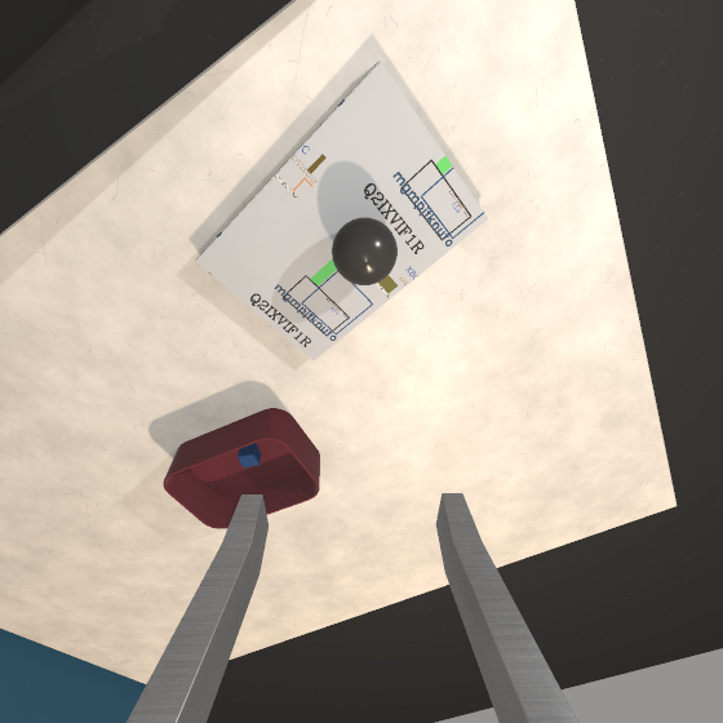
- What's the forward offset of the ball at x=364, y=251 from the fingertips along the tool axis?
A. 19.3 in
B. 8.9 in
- B. 8.9 in
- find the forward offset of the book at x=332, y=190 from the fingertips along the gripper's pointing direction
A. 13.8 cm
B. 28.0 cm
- B. 28.0 cm
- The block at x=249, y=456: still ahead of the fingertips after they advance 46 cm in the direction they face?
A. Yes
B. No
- B. No
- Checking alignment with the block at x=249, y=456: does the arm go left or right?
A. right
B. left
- B. left
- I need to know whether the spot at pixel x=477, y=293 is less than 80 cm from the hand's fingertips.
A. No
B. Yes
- B. Yes
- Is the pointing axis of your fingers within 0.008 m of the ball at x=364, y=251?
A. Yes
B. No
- B. No
